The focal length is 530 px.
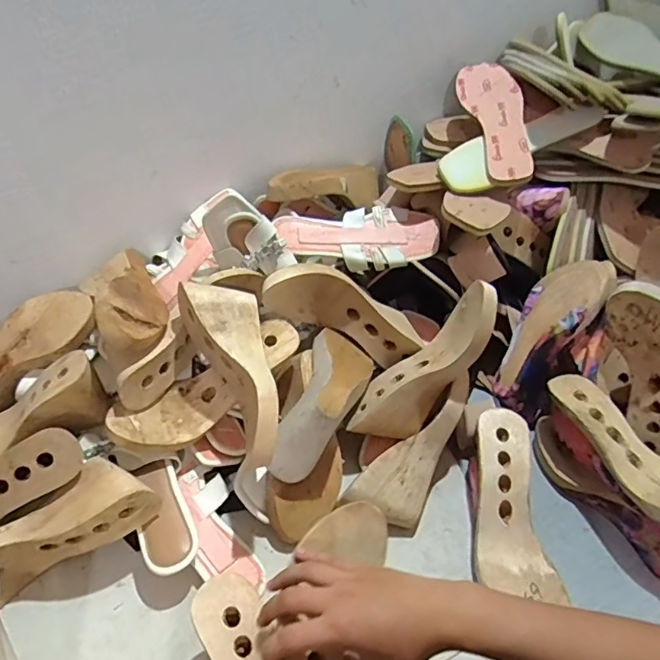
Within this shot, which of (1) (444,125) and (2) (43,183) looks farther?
(1) (444,125)

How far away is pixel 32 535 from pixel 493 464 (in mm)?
480

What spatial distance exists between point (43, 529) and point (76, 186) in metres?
0.404

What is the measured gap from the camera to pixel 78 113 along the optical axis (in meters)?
0.616

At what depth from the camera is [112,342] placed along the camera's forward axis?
555 mm

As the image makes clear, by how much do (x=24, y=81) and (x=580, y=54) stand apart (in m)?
0.808

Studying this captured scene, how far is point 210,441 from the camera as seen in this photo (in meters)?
0.618

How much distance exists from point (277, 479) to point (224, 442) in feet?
0.326

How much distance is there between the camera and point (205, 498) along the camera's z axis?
59.7cm

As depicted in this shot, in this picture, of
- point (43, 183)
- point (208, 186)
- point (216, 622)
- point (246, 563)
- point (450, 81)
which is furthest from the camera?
point (450, 81)

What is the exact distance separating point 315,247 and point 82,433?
0.371 metres

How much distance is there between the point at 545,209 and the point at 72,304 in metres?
0.641

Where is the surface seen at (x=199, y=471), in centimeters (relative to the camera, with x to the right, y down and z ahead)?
(-15.2, 16.6, 61.5)

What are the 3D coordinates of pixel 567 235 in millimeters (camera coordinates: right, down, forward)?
(327, -130, 730)

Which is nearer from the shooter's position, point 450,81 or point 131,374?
point 131,374

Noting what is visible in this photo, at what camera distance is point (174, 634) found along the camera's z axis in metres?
0.514

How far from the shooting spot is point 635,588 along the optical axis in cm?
55.8

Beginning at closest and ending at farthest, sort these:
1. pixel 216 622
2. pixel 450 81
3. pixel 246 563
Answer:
1. pixel 216 622
2. pixel 246 563
3. pixel 450 81

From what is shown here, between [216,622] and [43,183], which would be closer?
[216,622]

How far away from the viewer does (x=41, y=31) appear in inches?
21.82

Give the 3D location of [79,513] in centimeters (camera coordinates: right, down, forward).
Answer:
(-24.2, 17.8, 50.7)

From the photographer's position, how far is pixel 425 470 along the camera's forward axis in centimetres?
60.9

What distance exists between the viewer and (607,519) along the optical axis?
2.022ft
